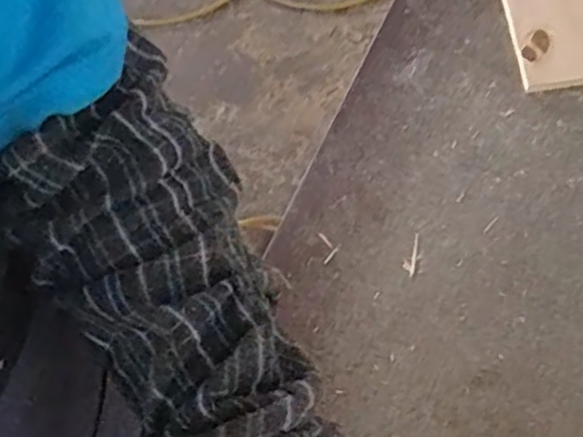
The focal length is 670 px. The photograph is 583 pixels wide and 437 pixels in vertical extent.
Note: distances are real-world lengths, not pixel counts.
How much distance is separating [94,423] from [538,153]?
1.359 feet

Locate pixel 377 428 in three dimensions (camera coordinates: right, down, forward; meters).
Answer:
(0.064, 0.156, 0.488)

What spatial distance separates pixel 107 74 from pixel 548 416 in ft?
1.244

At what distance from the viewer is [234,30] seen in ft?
5.770

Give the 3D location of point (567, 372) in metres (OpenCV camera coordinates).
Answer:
(0.208, 0.116, 0.488)

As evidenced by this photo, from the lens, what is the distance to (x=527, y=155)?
1.885 feet

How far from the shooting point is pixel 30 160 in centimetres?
29.8

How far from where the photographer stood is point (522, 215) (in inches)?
21.57

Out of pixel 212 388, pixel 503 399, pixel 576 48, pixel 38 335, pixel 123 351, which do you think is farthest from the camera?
pixel 576 48

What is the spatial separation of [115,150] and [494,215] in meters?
0.347

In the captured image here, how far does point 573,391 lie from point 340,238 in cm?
21.8

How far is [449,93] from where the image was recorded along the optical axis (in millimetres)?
607

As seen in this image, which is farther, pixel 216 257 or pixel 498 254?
pixel 498 254

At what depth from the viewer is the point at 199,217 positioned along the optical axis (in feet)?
1.019

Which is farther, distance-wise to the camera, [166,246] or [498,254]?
[498,254]

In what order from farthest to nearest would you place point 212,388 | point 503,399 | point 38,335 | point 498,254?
point 498,254, point 503,399, point 38,335, point 212,388

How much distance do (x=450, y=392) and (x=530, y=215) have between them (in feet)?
0.541

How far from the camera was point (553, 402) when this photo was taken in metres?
0.479

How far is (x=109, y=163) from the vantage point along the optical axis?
0.308 meters

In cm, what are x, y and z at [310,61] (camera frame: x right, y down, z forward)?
(5.0, -37.7, 165.6)

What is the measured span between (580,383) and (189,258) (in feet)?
1.105

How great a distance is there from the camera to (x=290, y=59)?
1656mm

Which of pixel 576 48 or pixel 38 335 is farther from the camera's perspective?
pixel 576 48
